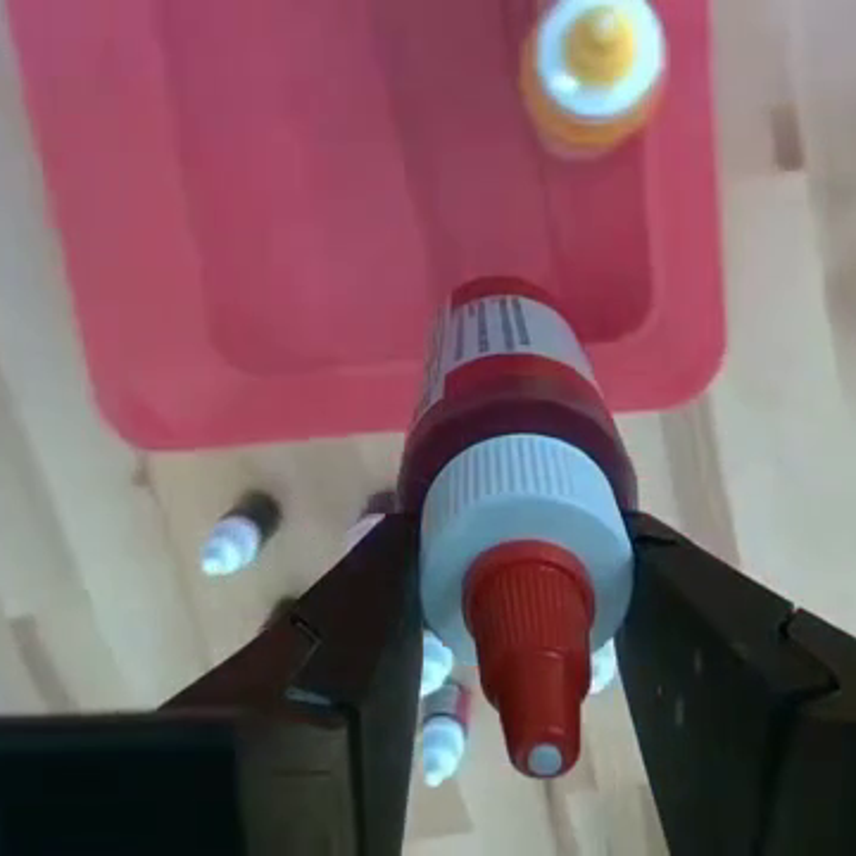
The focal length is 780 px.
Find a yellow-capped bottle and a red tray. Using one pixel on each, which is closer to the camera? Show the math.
Yellow-capped bottle: at (595, 48), depth ~ 16.2 cm
Red tray: at (300, 170), depth ~ 27.5 cm
Comparison: 16.2 < 27.5
Closer: yellow-capped bottle
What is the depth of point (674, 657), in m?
0.085
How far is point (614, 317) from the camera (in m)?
0.275
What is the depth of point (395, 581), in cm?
8.3
